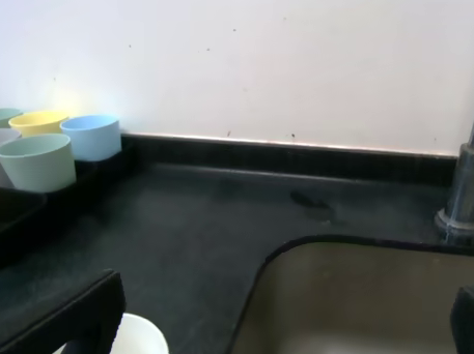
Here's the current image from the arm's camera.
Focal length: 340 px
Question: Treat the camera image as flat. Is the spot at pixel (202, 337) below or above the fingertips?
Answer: Below

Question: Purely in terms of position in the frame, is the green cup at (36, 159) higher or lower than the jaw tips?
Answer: Higher

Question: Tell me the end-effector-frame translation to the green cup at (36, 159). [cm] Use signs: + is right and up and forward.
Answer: (-29.3, -8.9, 27.5)

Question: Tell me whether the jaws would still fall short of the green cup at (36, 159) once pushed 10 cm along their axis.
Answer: Yes

